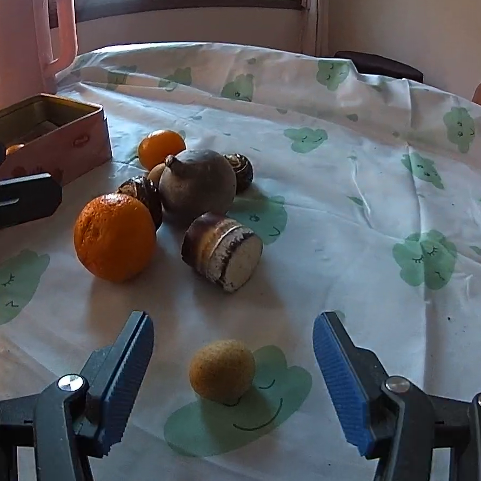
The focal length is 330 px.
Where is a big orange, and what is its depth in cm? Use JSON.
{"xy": [114, 235], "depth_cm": 15.3}
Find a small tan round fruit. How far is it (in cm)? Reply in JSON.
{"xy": [222, 371], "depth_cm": 11.7}
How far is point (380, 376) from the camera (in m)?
0.076
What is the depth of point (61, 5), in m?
0.357
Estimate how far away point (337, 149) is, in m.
0.303
